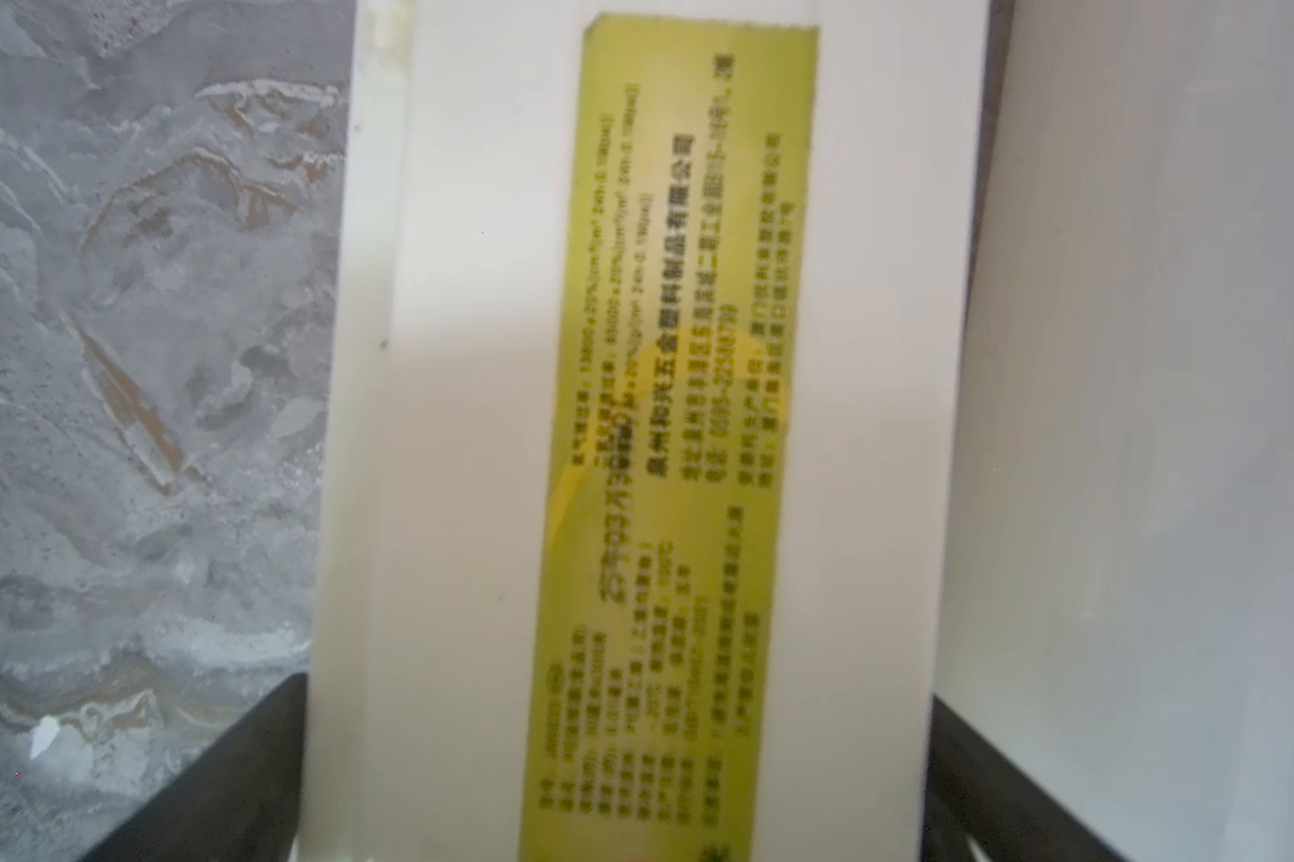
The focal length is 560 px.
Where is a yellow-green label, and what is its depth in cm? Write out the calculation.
Location: (696, 93)
Endpoints: (552, 452), (783, 470)
Apparent size = √((783 - 552)² + (470 - 452)²) = 232 px
Physical size ≈ 2.9 cm
Distance = focal length · physical size / apparent size = 560 · 2.9 / 232 = 7.0 cm
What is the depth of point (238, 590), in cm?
16.8
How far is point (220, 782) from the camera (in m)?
0.071
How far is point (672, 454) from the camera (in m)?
0.070
